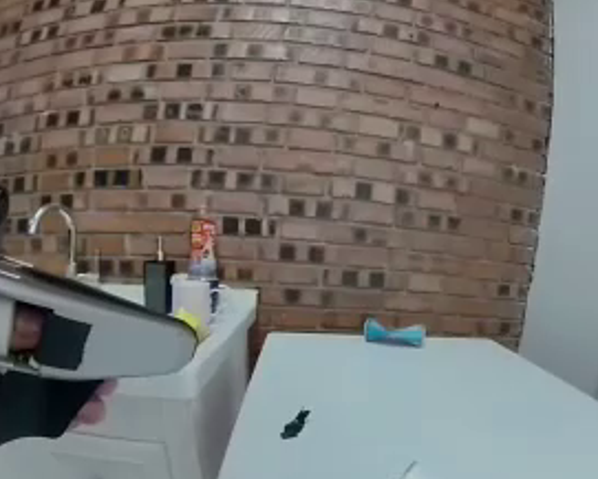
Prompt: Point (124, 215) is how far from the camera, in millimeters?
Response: That's 954 millimeters.

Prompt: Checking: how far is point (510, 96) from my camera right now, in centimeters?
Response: Its depth is about 90 centimeters.

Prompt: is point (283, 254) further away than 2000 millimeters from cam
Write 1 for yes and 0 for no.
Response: 0

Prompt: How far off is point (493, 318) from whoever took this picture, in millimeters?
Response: About 901 millimeters from the camera.

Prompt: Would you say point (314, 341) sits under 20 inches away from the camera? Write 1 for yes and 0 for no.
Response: 0

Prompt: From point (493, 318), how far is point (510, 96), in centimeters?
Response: That's roughly 72 centimeters.

